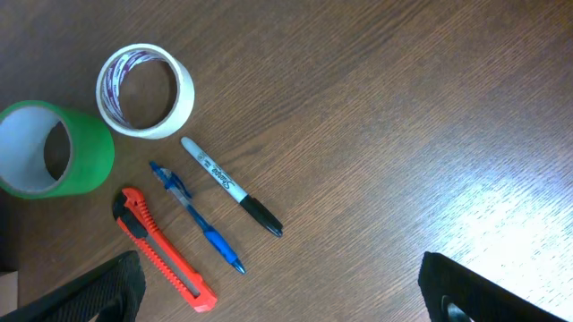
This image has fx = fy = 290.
Q1. After mirroring the image left-to-right, which would appear higher, the white tape roll at (136, 54) or the green tape roll at (30, 117)?
A1. The white tape roll.

Q2. In a mirror-image copy of this photo, is the green tape roll at (30, 117) to the left or right of the white tape roll at (136, 54)?
A2. Right.

Q3. When the white tape roll at (136, 54) is pulled away from the green tape roll at (30, 117), which side of the white tape roll at (136, 54) goes first, right or left?
A3. Right.

